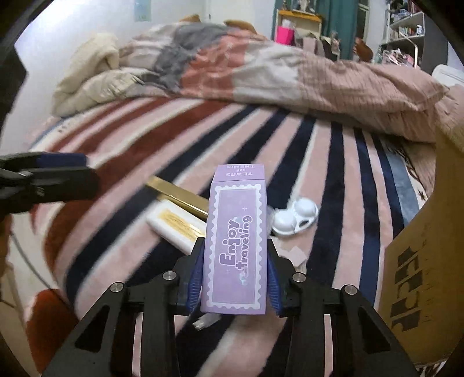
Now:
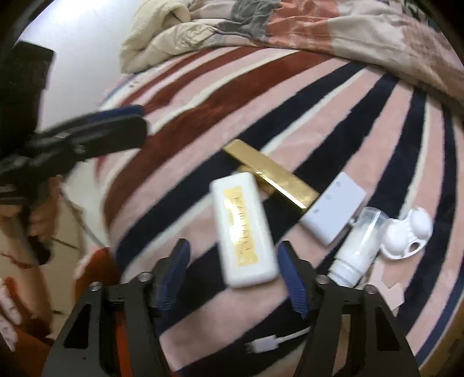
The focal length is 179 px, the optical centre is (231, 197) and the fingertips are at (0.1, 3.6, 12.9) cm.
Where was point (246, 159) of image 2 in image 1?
[163, 190]
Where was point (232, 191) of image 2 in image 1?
[163, 212]
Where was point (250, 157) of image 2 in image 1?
[166, 188]
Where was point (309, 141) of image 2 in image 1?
[208, 172]
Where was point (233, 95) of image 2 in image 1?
[149, 142]
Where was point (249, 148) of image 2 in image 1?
[165, 181]
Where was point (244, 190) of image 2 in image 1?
[172, 210]
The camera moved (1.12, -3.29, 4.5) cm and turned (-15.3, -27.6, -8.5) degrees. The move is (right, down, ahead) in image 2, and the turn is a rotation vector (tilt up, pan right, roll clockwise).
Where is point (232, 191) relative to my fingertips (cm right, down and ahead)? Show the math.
Match in image 1: (163, 212)
Lens distortion: small
Without the rotation = (163, 212) rotated by (15.3, 27.6, 8.5) degrees = (254, 160)
Parallax in y = 160 − 191 = -31 px
Pixels from centre = 160 − 197 = -37 px
Depth = (focal length × move down − pixels from centre × move ahead) ÷ parallax = (179 × (-3.29) − (-37) × 4.5) ÷ (-31) = (-588.91 − (-166.5)) ÷ (-31) = -422.41 ÷ (-31) = 13.6 cm
Right of the camera = (x − centre x) × depth ÷ focal length = (232 − 231) × 13.6 ÷ 179 = 0.1 cm
Down from the camera = (y − centre y) × depth ÷ focal length = (191 − 197) × 13.6 ÷ 179 = -0.5 cm
Offset = (right, down, depth) − fingertips = (0.1, -0.5, 13.6) − (0.1, 3.6, 12.9) = (0.0, -4.1, 0.7) cm
Between the fingers? no
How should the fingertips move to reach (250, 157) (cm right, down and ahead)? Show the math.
Match in image 1: (166, 188)
Lens distortion: small
Without the rotation = (166, 188) rotated by (15.3, 27.6, 8.5) degrees = (260, 136)
Parallax in y = 136 − 157 = -21 px
Pixels from centre = 136 − 197 = -61 px
Depth = (focal length × move down − pixels from centre × move ahead) ÷ parallax = (179 × (-3.29) − (-61) × 4.5) ÷ (-21) = (-588.91 − (-274.5)) ÷ (-21) = -314.41 ÷ (-21) = 15.0 cm
Right of the camera = (x − centre x) × depth ÷ focal length = (250 − 231) × 15.0 ÷ 179 = 1.6 cm
Down from the camera = (y − centre y) × depth ÷ focal length = (157 − 197) × 15.0 ÷ 179 = -3.4 cm
Offset = (right, down, depth) − fingertips = (1.6, -3.4, 15.0) − (0.1, 3.6, 12.9) = (1.5, -7.0, 2.1) cm
Between the fingers? no
